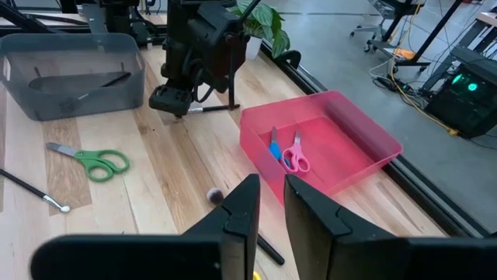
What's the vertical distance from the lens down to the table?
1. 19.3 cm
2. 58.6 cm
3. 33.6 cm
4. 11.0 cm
3. 33.6 cm
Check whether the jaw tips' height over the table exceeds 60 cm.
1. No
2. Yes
1. No
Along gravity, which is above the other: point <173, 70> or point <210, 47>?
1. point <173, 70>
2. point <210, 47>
2. point <210, 47>
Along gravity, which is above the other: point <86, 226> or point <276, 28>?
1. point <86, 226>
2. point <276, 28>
2. point <276, 28>
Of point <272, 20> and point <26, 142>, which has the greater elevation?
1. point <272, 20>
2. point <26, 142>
1. point <272, 20>
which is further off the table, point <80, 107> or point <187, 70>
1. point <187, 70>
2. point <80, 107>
1. point <187, 70>
